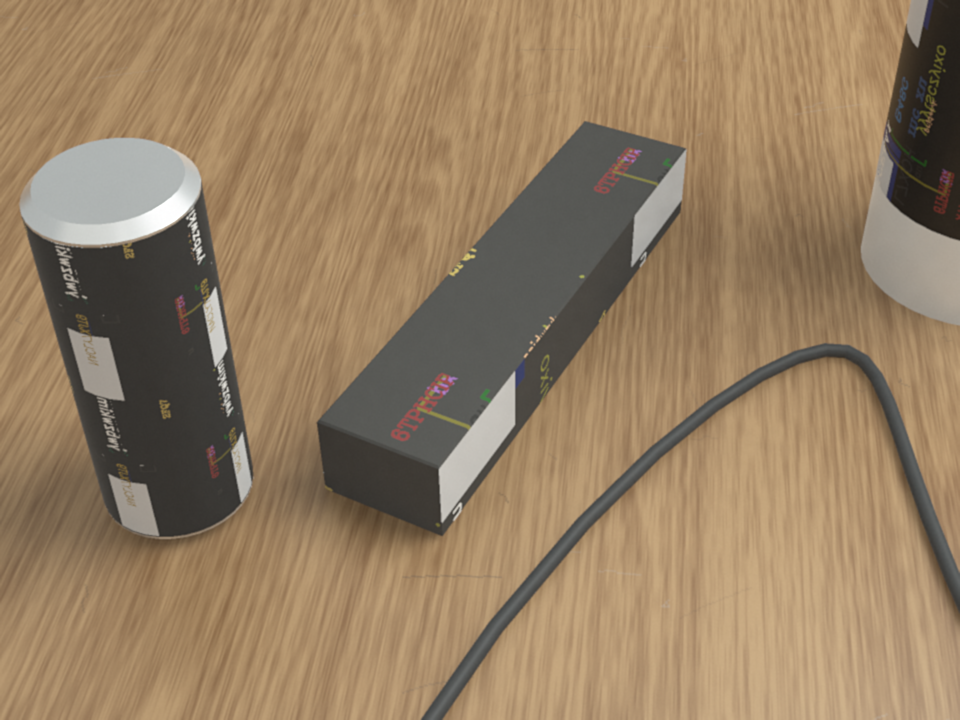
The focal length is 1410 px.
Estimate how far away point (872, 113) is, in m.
0.683
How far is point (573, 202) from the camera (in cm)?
57.2
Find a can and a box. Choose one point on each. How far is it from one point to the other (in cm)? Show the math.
Can: at (142, 332), depth: about 42.1 cm
Box: at (500, 329), depth: about 51.4 cm
Gap in the image plane: about 10.9 cm
Depth gap = 51.4 - 42.1 = 9.3 cm
Total distance = sqrt(gap in the image plane^2 + depth gap^2) = sqrt(10.9^2 + 9.3^2) = 14.3 cm
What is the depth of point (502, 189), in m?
0.640
